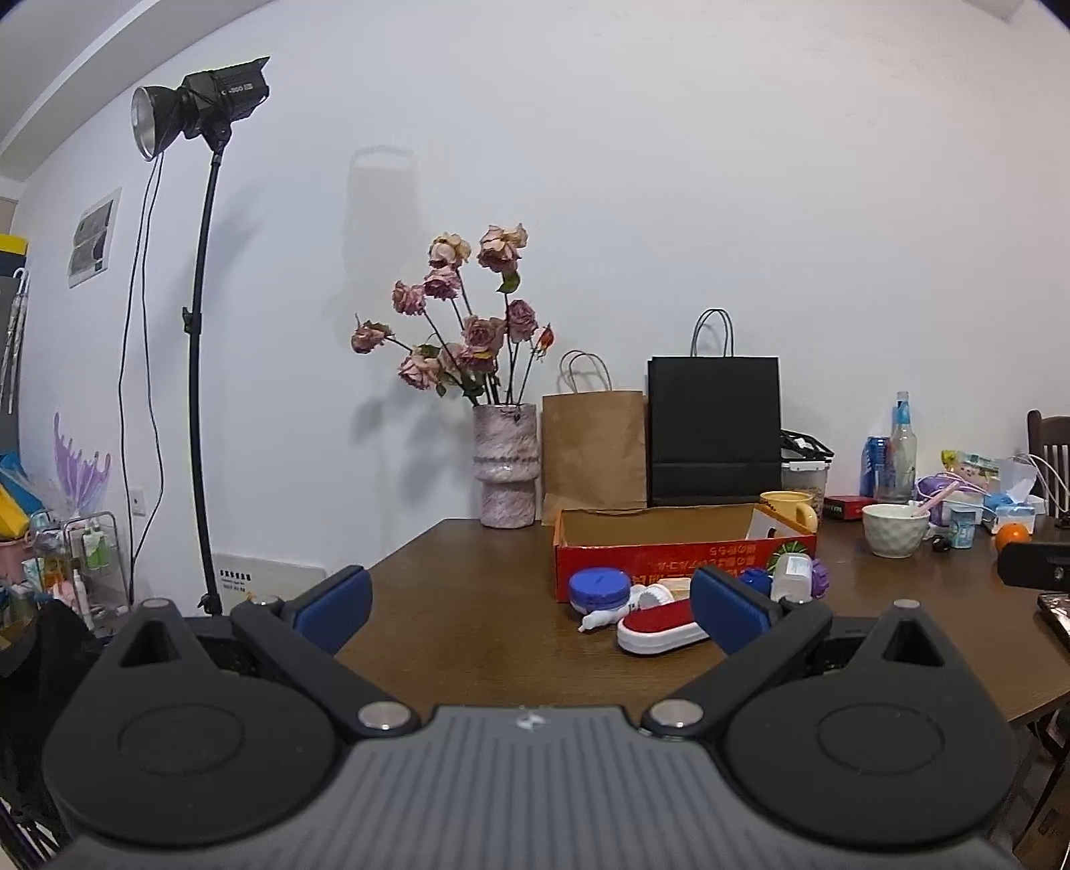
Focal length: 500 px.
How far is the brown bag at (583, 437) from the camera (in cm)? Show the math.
Physical size: about 20.5 cm
Edges: (542, 437), (645, 437)
Size in pixels = 645 - 542 = 103 px
Distance = focal length * physical size / size in pixels = 500 * 20.5 / 103 = 99.5 cm
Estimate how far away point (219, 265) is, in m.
1.16
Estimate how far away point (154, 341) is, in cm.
121.6
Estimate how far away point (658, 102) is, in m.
0.94
